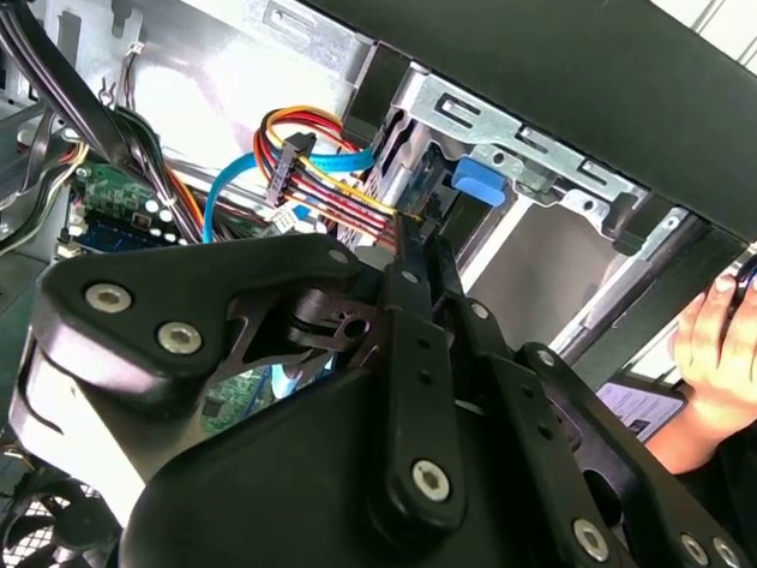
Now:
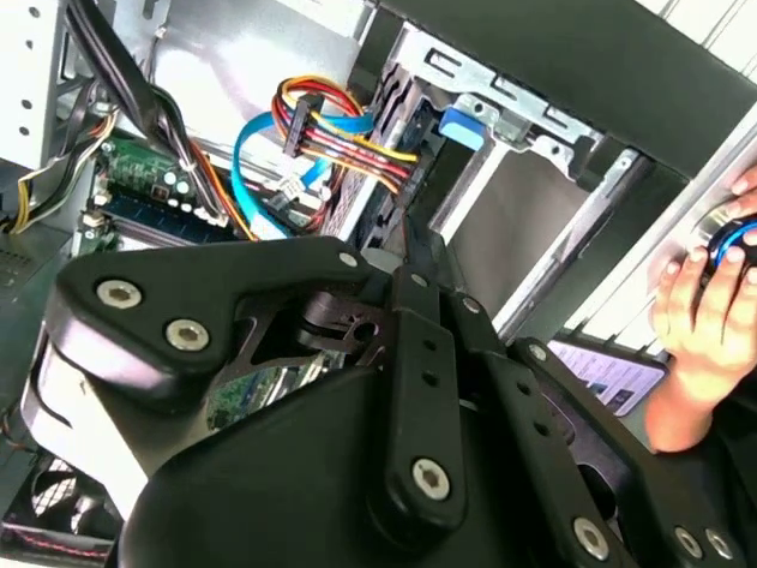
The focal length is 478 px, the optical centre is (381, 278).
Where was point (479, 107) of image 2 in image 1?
[499, 157]
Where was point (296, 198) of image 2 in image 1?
[291, 228]
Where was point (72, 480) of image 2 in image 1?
[50, 528]
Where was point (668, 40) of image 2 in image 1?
[739, 84]
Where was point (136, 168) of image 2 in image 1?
[115, 194]
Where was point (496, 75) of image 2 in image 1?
[522, 125]
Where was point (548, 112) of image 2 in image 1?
[584, 166]
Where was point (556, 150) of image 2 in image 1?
[588, 205]
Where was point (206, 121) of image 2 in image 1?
[193, 142]
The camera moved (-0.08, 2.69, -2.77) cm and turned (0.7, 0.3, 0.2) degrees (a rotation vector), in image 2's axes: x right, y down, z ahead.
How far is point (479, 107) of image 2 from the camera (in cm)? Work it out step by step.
In image 1: (499, 157)
Lens distortion: small
Corrected for the turn = (499, 157) rotated by (-0.7, -0.3, -0.2) degrees = (496, 163)
Disparity in y = 163 − 107 = 56 px
Pixels from centre = 163 − 278 = -115 px
Depth = (focal length × move down − pixels from centre × move ahead) ÷ disparity = (478 × 2.69 − (-115) × (-2.77)) ÷ 56 = (1285.82 − 318.55) ÷ 56 = 967.27 ÷ 56 = 17.3 cm
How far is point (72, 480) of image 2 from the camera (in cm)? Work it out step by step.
In image 1: (50, 528)
Lens distortion: small
Corrected for the turn = (50, 528) rotated by (-0.7, -0.3, -0.2) degrees = (45, 538)
Disparity in y = 538 − 480 = 58 px
Pixels from centre = 538 − 278 = 260 px
Depth = (focal length × move down − pixels from centre × move ahead) ÷ disparity = (478 × 2.69 − 260 × (-2.77)) ÷ 58 = (1285.82 − (-720.2)) ÷ 58 = 2006.02 ÷ 58 = 34.6 cm
